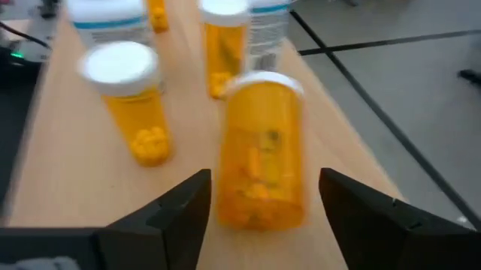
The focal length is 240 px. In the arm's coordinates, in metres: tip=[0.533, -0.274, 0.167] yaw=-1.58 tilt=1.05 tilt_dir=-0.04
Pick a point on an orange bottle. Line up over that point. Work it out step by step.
Orange bottle: at (260, 146)
Where the gripper would land: (265, 177)
Gap right in the picture ≈ -0.003 m
Gap up in the picture ≈ 0.007 m
Picture right, in the arm's axes = (cos(yaw), sin(yaw)) = (cos(-1.58), sin(-1.58)) = (-0.009, -1.000)
Picture up, in the arm's axes = (-sin(yaw), cos(yaw)) = (1.000, -0.009)
Move = gap right * picture right + gap up * picture up = -0.003 * (-0.009, -1.000) + 0.007 * (1.000, -0.009) = (0.007, 0.003) m
New position = tip + move = (0.533, -0.274) + (0.007, 0.003) = (0.540, -0.271) m
Length of the move = sqrt(0.007^2 + 0.003^2) = 0.008 m
Already lined up (within 0.02 m)? 0.008 < 0.02, so yes
